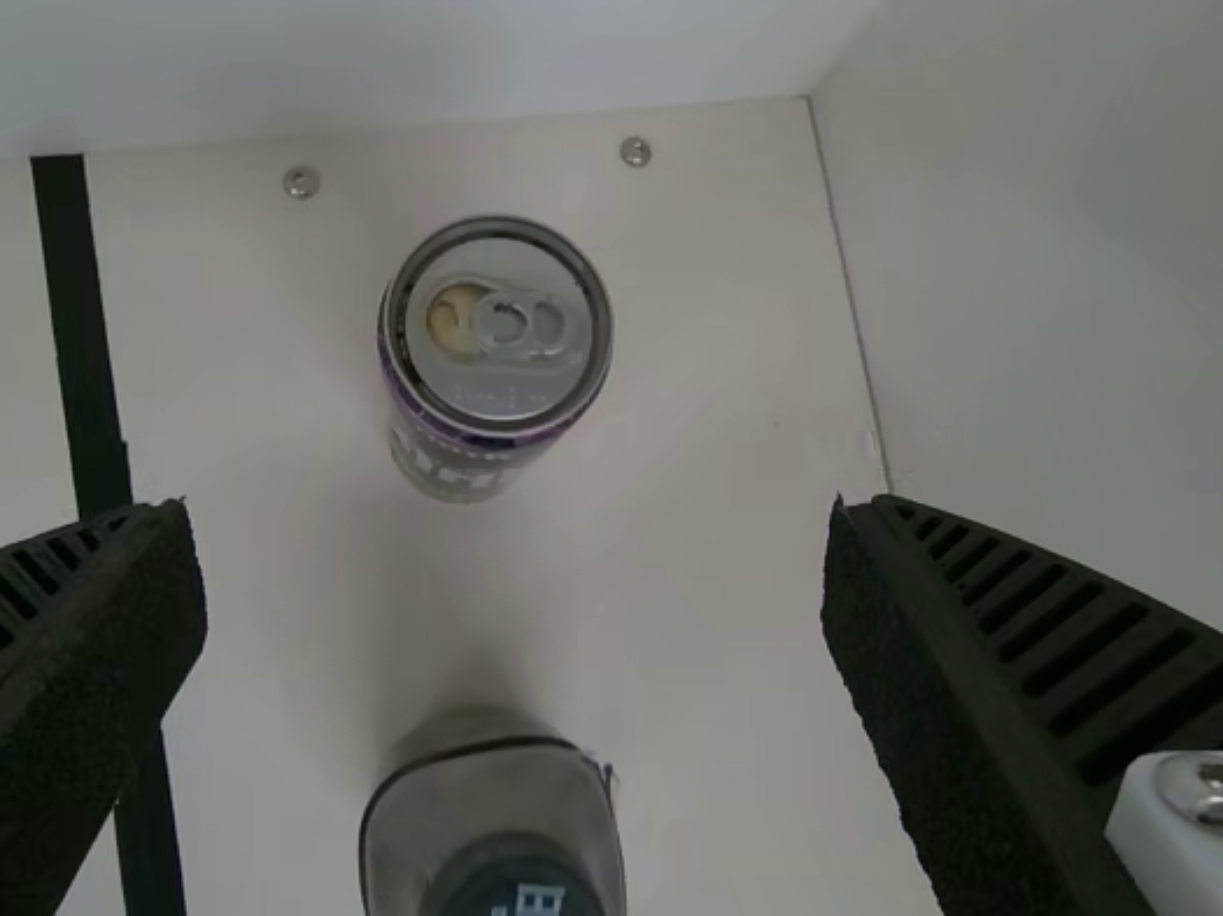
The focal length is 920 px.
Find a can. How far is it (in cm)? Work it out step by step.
Position in the image: (497, 318)
Opposite edges: (401, 271), (562, 433)
Size in pixels = √((562 − 401)² + (433 − 271)²) = 228 px
Physical size ≈ 5.3 cm
Distance = focal length × physical size / size in pixels = 920 × 5.3 / 228 = 21.4 cm
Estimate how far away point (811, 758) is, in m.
0.371
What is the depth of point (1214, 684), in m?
0.075
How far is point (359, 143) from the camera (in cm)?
36.8
